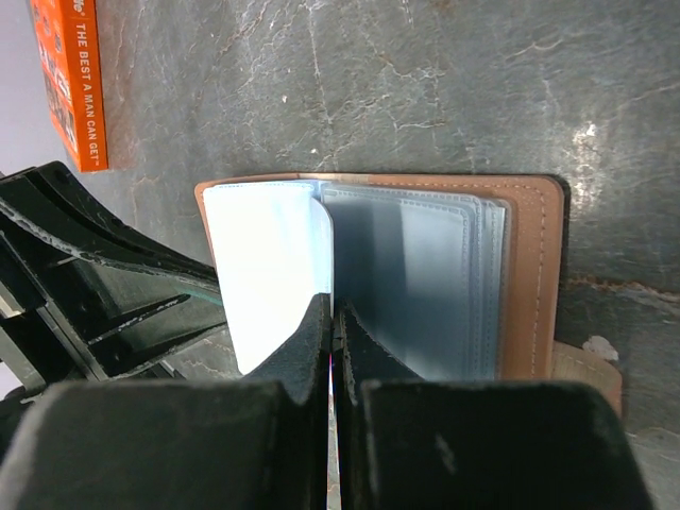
The range from the camera to the point at x=378, y=87 is 128 mm.
The range from the camera to the point at x=356, y=82 is 135 mm.
The range from the camera to the sleeves located at x=425, y=276 is 130 mm.
The range from the camera to the point at x=227, y=274 is 198 mm.
The range from the camera to the point at x=665, y=333 is 87 mm.
The range from the camera to the point at x=293, y=299 is 183 mm.
Of the point at x=98, y=391 and the point at x=355, y=206, the one sitting further away is the point at x=355, y=206.
Going straight from the point at x=356, y=82 to the sleeves located at x=425, y=276 covers 67 mm.
